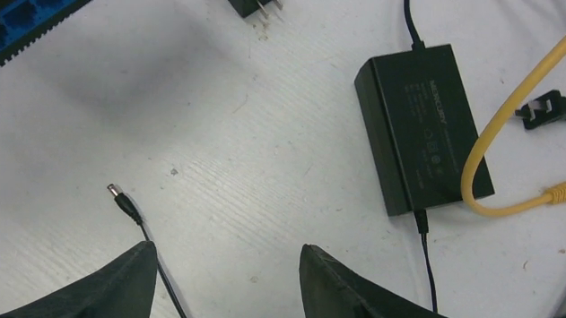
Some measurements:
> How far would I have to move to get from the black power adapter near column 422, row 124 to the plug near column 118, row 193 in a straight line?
about 0.207 m
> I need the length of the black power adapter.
about 0.102 m
